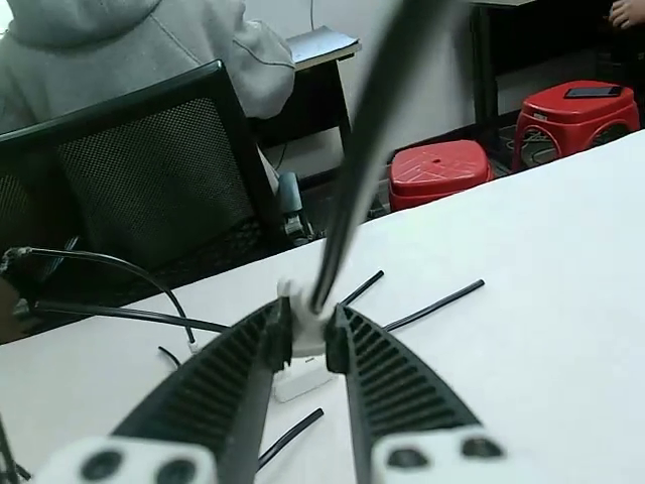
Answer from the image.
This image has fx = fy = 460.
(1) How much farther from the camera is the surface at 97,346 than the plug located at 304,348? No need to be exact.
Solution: about 30 cm
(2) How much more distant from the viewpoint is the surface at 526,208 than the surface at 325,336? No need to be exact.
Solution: about 30 cm
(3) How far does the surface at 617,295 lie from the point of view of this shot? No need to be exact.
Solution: about 32 cm
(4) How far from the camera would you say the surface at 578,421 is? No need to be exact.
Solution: about 26 cm
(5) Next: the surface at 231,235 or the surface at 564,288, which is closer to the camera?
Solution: the surface at 564,288
